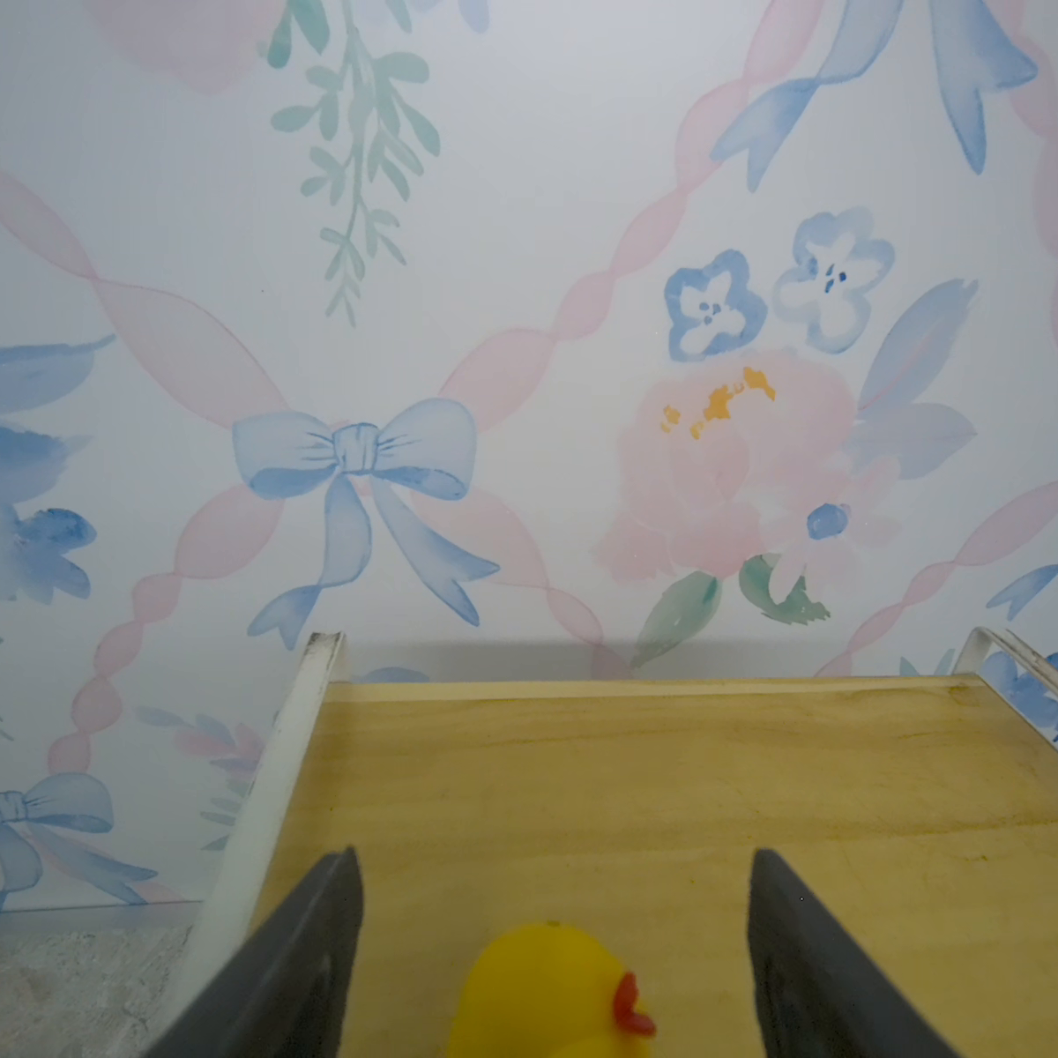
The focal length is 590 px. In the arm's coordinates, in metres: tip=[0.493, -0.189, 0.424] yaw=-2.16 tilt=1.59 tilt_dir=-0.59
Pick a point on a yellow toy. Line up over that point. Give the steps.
Yellow toy: pixel (550, 993)
Going straight down, the gripper lands at: (539, 987)
Error right in the picture ≈ 0.002 m
Error up in the picture ≈ -0.001 m
Picture right, in the arm's axes = (cos(yaw), sin(yaw)) = (cos(-2.16), sin(-2.16)) = (-0.556, -0.831)
Picture up, in the arm's axes = (-sin(yaw), cos(yaw)) = (0.831, -0.556)
Move = error right × picture right + error up × picture up = 0.002 × (-0.556, -0.831) + (-0.001) × (0.831, -0.556) = (-0.002, -0.001) m
Target = tip + move = (0.493, -0.189) + (-0.002, -0.001) = (0.491, -0.190) m
Distance to move = √((-0.002)² + (-0.001)²) = 0.002 m
Lined up before the move (within 0.02 m)? 0.002 < 0.02, so yes
